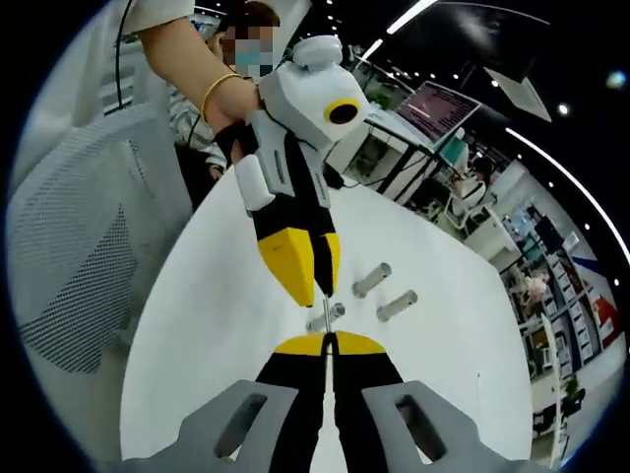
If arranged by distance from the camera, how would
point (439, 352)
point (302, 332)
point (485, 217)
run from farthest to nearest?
point (485, 217) → point (439, 352) → point (302, 332)

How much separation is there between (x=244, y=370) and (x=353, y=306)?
0.169 meters

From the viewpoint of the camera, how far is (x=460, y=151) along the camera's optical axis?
1423mm

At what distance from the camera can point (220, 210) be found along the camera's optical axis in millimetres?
274

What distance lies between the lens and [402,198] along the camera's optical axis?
86.81 inches

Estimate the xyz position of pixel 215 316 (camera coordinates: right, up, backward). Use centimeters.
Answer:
(-11.5, -7.9, -18.5)

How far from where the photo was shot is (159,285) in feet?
0.557

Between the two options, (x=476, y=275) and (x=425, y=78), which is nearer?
(x=476, y=275)

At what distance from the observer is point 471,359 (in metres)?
0.320

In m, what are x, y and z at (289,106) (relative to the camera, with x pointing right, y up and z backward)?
(-0.024, 0.089, -0.117)

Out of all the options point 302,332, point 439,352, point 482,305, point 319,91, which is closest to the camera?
point 319,91

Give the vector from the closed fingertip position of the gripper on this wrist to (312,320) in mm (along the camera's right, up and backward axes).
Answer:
(-19, -33, -111)

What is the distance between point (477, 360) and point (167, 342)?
0.568 metres

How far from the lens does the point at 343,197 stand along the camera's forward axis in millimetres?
453

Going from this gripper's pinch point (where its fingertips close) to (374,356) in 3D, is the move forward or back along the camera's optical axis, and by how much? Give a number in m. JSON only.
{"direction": "back", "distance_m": 0.048}

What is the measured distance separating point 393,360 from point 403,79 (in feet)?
18.883

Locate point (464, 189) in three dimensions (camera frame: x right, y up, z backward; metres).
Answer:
(1.435, 0.530, -1.774)

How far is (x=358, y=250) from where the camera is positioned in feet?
1.188

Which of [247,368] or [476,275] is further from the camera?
[476,275]

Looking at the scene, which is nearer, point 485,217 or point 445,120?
point 445,120

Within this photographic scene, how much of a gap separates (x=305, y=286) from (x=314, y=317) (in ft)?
0.460

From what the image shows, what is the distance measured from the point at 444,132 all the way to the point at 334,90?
22.25 inches

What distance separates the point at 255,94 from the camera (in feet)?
0.419

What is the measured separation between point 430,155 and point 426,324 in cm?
46.0

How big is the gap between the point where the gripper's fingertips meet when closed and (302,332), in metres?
0.111

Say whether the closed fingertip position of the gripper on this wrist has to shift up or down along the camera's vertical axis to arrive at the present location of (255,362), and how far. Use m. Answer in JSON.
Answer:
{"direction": "down", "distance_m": 0.060}

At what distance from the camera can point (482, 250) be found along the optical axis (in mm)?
2651
